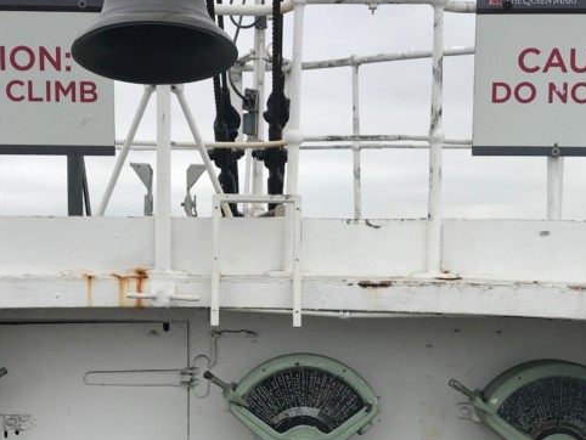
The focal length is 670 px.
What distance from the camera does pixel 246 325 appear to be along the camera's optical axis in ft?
10.9

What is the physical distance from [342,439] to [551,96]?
73.2 inches

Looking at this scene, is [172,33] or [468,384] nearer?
[172,33]

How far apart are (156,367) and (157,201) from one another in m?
0.92

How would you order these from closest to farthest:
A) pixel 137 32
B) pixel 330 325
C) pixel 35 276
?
pixel 137 32, pixel 35 276, pixel 330 325

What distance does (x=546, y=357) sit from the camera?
132 inches

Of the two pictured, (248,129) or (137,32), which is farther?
(248,129)

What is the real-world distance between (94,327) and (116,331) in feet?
0.36

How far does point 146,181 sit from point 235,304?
5.93ft

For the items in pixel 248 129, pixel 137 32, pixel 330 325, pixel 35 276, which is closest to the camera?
pixel 137 32

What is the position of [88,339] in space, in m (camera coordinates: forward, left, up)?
(3.28, 1.03, -0.60)

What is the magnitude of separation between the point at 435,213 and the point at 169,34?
4.63ft

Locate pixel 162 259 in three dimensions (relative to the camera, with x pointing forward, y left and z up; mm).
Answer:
(2883, 568, -175)

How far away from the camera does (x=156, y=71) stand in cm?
236

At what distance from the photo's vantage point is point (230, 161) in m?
4.37

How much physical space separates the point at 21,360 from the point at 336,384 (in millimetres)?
1580

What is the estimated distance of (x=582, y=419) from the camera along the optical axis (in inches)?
122

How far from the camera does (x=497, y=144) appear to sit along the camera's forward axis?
3.33 metres

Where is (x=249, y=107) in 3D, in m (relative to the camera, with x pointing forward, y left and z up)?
(4.71, 0.30, 0.75)

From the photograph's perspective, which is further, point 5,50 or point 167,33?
point 5,50

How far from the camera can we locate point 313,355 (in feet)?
10.2

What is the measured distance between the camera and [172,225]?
3201 mm

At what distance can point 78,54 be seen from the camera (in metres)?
2.29
